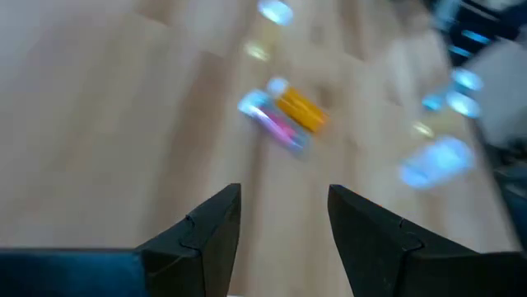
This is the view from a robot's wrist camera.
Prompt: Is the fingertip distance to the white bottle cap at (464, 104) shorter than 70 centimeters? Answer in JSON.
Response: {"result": true}

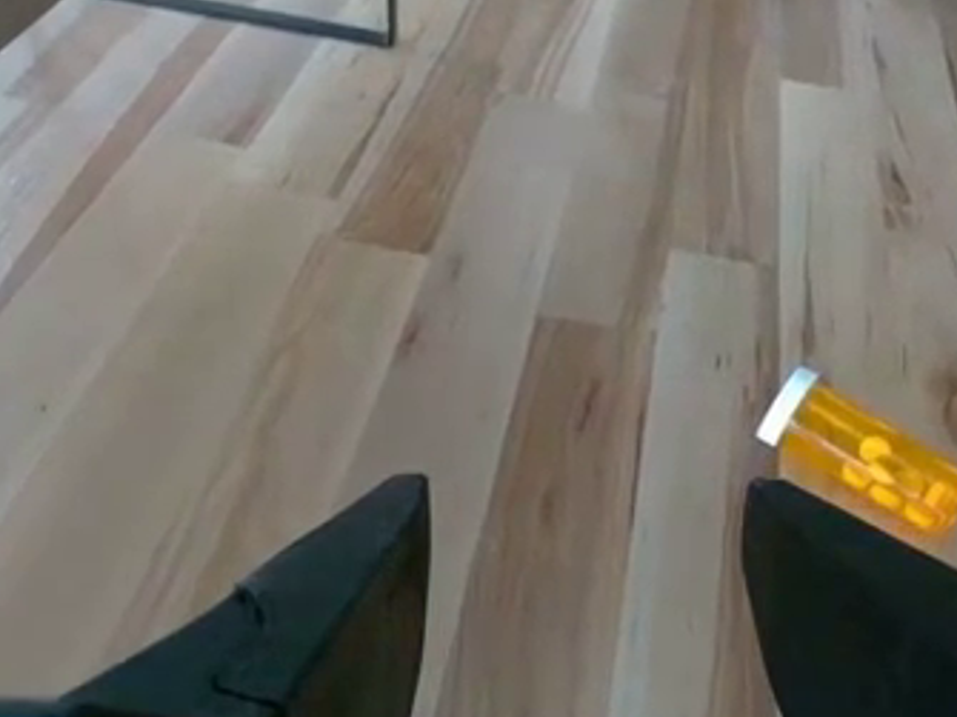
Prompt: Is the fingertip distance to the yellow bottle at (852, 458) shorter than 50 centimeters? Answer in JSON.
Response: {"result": true}

